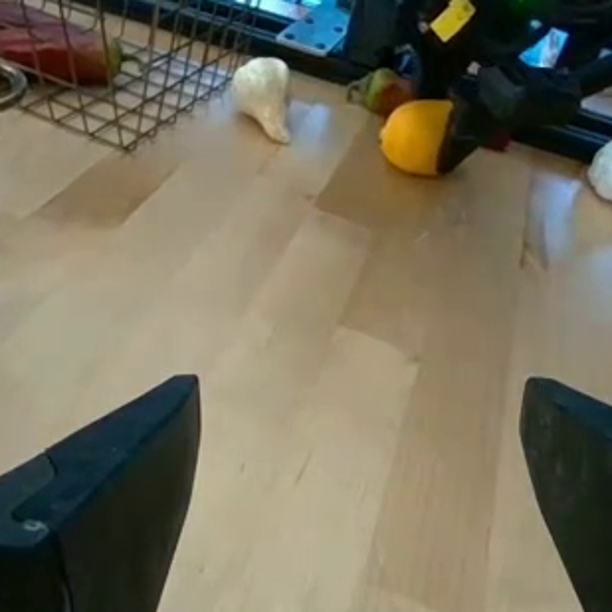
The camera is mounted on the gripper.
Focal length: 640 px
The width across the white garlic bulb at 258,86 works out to 4.0 cm.
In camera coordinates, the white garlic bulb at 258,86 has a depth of 48.7 cm.
